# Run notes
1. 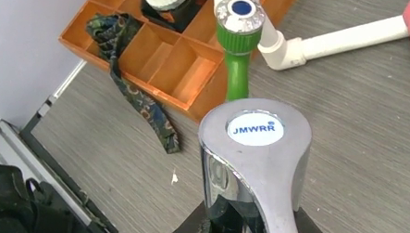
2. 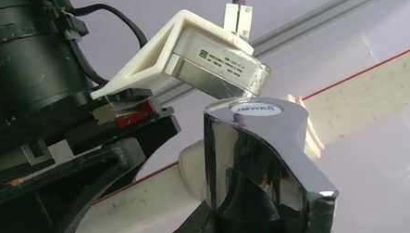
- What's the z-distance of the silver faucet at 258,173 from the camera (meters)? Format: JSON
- {"answer_m": 0.099}
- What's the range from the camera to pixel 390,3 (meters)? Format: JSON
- {"answer_m": 0.763}
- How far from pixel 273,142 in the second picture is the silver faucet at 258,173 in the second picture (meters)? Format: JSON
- {"answer_m": 0.010}
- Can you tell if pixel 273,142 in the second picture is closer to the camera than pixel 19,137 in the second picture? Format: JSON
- {"answer": true}
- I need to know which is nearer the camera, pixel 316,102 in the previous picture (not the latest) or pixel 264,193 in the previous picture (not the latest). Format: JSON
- {"answer": "pixel 264,193 in the previous picture (not the latest)"}
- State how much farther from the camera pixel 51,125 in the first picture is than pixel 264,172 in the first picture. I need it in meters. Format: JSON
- {"answer_m": 0.621}
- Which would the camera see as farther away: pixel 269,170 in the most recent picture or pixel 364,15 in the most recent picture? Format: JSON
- {"answer": "pixel 364,15 in the most recent picture"}
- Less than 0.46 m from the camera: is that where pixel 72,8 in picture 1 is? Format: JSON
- {"answer": false}
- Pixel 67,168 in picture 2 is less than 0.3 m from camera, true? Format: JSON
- {"answer": true}
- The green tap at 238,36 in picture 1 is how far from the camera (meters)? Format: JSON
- {"answer_m": 0.318}
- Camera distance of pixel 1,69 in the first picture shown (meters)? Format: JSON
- {"answer_m": 0.756}
